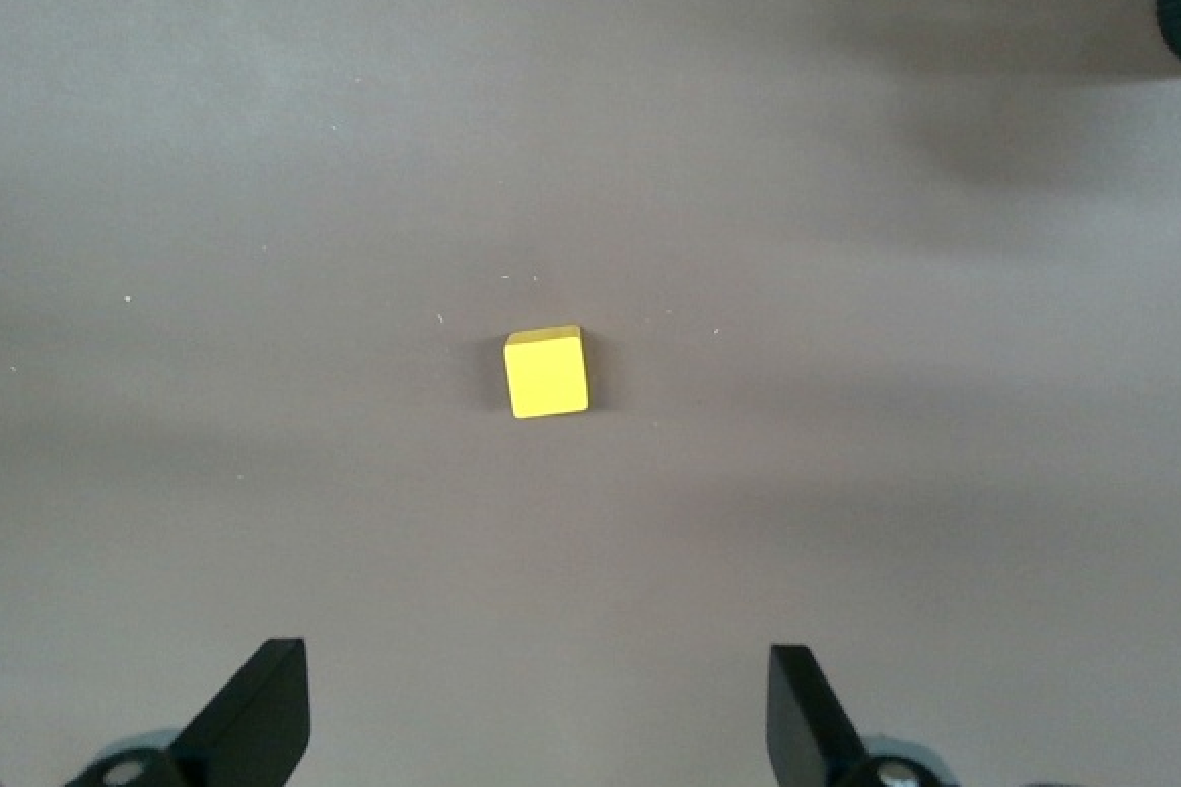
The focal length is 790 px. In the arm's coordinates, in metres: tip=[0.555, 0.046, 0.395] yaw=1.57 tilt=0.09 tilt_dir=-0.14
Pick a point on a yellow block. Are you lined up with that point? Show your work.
Yellow block: pixel (544, 355)
Where the gripper would land: (582, 360)
Offset right in the image ≈ -0.024 m
Offset up in the image ≈ 0.003 m
Image right, in the arm's axes = (cos(yaw), sin(yaw)) = (cos(1.57), sin(1.57)) = (0.001, 1.000)
Image up, in the arm's axes = (-sin(yaw), cos(yaw)) = (-1.000, 0.001)
Move = offset right * image right + offset up * image up = -0.024 * (0.001, 1.000) + 0.003 * (-1.000, 0.001) = (-0.003, -0.024) m
Goal = tip + move = (0.555, 0.046) + (-0.003, -0.024) = (0.552, 0.022) m
Length of the move = sqrt((-0.003)^2 + (-0.024)^2) = 0.024 m
Lined up (within 0.02 m)? 0.024 >= 0.02, so no
